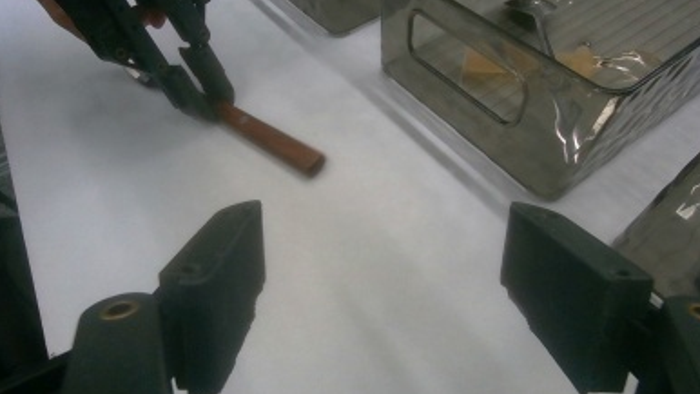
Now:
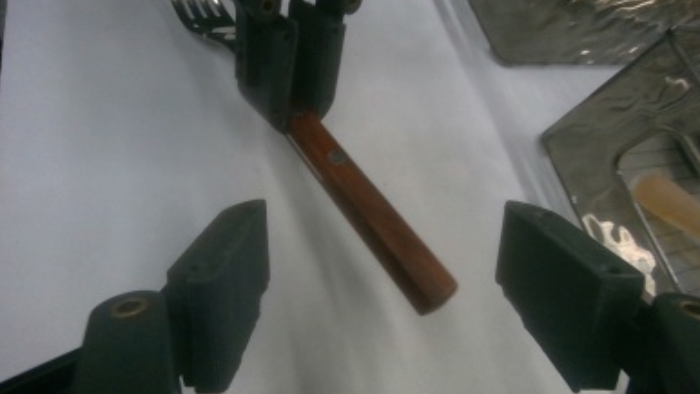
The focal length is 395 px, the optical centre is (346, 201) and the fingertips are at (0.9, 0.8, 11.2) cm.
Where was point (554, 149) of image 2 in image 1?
[395, 71]
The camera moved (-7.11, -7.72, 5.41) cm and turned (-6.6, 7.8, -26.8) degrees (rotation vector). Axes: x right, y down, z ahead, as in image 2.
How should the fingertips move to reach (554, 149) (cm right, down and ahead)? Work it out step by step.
Match in image 1: (395, 71)
Lens distortion: small
With the camera's turn undone = (395, 71) rotated by (6.6, -7.8, 26.8) degrees = (409, 48)
Shift in x = 409 - 554 = -145 px
Pixels from centre = 409 - 346 = 63 px
Depth = (focal length · move right - pixels from centre · move ahead) / shift = (395 · (-7.11) - 63 · 5.41) / (-145) = (-2808.45 - 340.83) / (-145) = -3149.28 / (-145) = 21.7 cm
Right of the camera = (x - centre x) · depth / focal length = (554 - 346) · 21.7 / 395 = 11.4 cm
Down from the camera = (y - centre y) · depth / focal length = (149 - 201) · 21.7 / 395 = -2.9 cm
From the fingertips = (right, down, depth) - fingertips = (11.4, -2.9, 21.7) - (0.9, 0.8, 11.2) = (10.5, -3.7, 10.5) cm
Between the fingers? no
